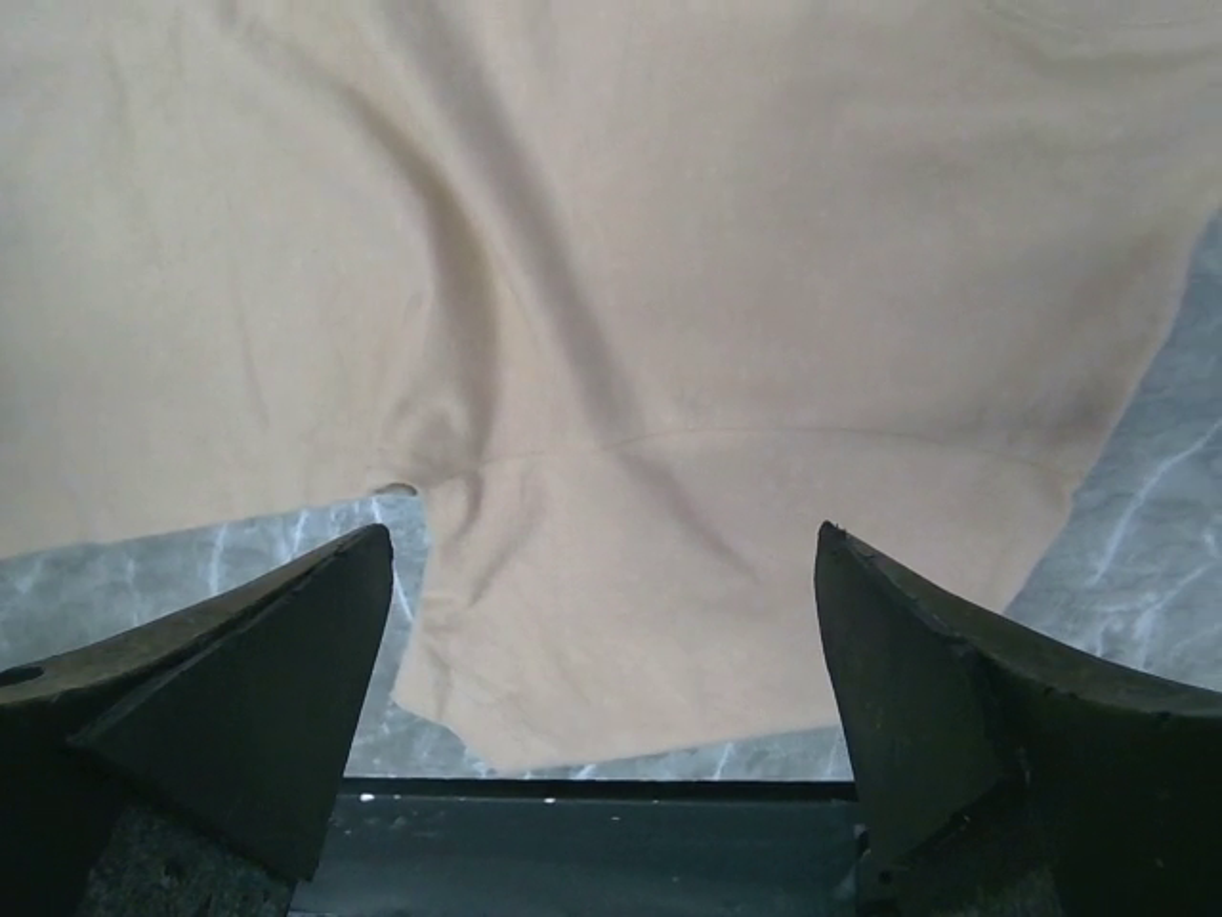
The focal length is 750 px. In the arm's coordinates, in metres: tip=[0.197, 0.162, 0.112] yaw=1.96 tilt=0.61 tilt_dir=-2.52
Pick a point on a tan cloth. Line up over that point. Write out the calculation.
Tan cloth: pixel (673, 285)
Where the gripper would land: (665, 422)
Offset right in the picture ≈ 0.002 m
Offset up in the picture ≈ 0.044 m
Picture right, in the arm's axes = (cos(yaw), sin(yaw)) = (cos(1.96), sin(1.96)) = (-0.379, 0.925)
Picture up, in the arm's axes = (-sin(yaw), cos(yaw)) = (-0.925, -0.379)
Move = offset right × picture right + offset up × picture up = 0.002 × (-0.379, 0.925) + 0.044 × (-0.925, -0.379) = (-0.041, -0.015) m
New position = tip + move = (0.197, 0.162) + (-0.041, -0.015) = (0.156, 0.147) m
Distance to move = √((-0.041)² + (-0.015)²) = 0.044 m
Already lined up (within 0.02 m)? 0.044 ≥ 0.02, so no
